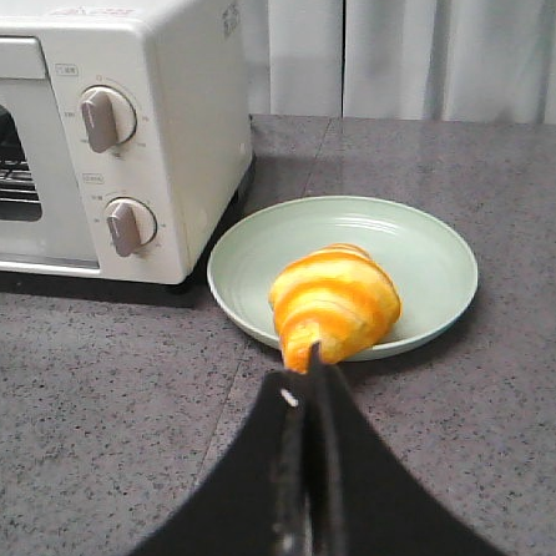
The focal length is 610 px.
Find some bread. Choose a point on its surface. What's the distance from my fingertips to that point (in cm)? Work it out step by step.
Where the fingertips would meet: at (307, 417), depth ~ 11.7 cm
Bread: at (333, 297), depth ~ 35.6 cm
Forward = object depth - fingertip depth = 35.6 - 11.7 = 23.9 cm
Right of the fingertips ~ 2.1 cm
Down from the fingertips ~ -0.4 cm
Straight-line distance = sqrt(forward**2 + right**2 + down**2) = sqrt(23.9**2 + 2.1**2 + (-0.4)**2) = 24.0 cm
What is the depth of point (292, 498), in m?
0.077
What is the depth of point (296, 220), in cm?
52.1
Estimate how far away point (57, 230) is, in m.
0.430
